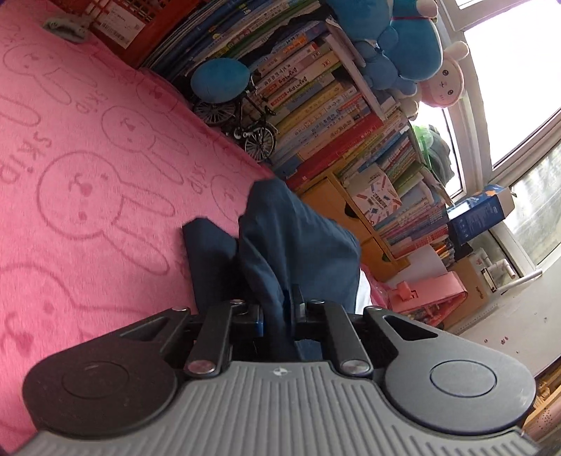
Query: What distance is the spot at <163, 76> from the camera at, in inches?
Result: The depth is 11.6 in.
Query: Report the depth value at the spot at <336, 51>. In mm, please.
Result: Close to 346 mm.
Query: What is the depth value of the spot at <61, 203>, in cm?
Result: That's 10.9 cm.
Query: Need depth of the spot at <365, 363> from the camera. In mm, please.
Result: Around 61 mm.
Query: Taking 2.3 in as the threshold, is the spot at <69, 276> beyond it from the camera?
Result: Yes
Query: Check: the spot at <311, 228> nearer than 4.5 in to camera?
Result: No
